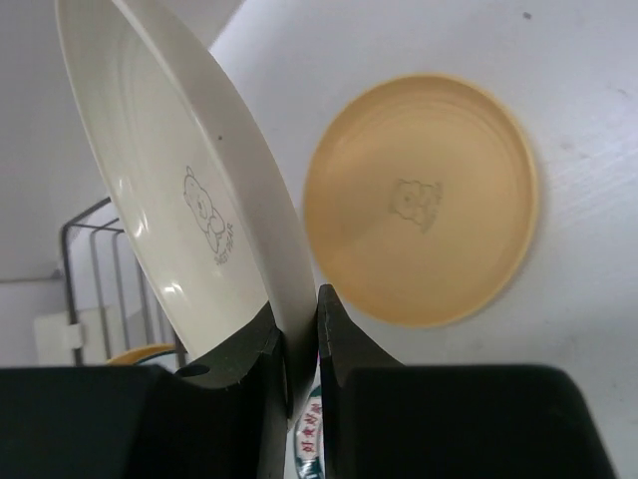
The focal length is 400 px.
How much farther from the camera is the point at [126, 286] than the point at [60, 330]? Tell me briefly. About 10.9 cm.
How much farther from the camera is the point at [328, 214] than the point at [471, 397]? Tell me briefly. About 33.6 cm.
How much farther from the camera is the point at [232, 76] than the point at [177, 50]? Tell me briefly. About 37.2 cm.
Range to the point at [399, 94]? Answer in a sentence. The camera is 31.3 cm from the point at [399, 94].
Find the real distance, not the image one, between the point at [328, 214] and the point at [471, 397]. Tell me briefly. Somewhere around 33.9 cm.
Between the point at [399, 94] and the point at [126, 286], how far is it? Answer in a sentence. My estimate is 52.4 cm.
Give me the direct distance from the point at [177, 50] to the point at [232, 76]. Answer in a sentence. It comes to 40.8 cm.
